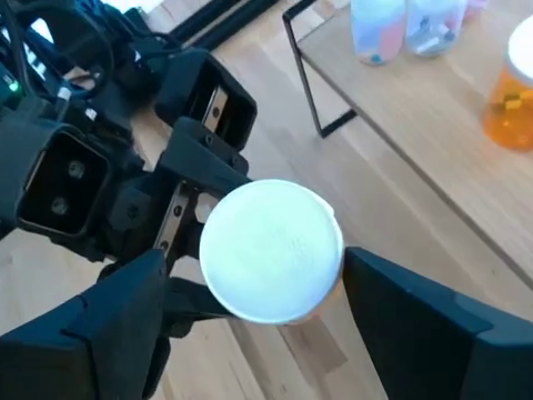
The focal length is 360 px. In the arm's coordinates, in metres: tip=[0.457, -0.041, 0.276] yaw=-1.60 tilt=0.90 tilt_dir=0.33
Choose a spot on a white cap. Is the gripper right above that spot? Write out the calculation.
White cap: pixel (270, 250)
Going straight down, the gripper lands at: (259, 263)
Gap right in the image ≈ 0.003 m
Gap up in the image ≈ 0.004 m
Image right, in the arm's axes = (cos(yaw), sin(yaw)) = (cos(-1.60), sin(-1.60)) = (-0.029, -1.000)
Image up, in the arm's axes = (-sin(yaw), cos(yaw)) = (1.000, -0.029)
Move = gap right * image right + gap up * image up = 0.003 * (-0.029, -1.000) + 0.004 * (1.000, -0.029) = (0.004, -0.003) m
Target = tip + move = (0.457, -0.041) + (0.004, -0.003) = (0.461, -0.044) m
Distance to move = sqrt(0.004^2 + (-0.003)^2) = 0.005 m
Lined up (within 0.02 m)? 0.005 < 0.02, so yes
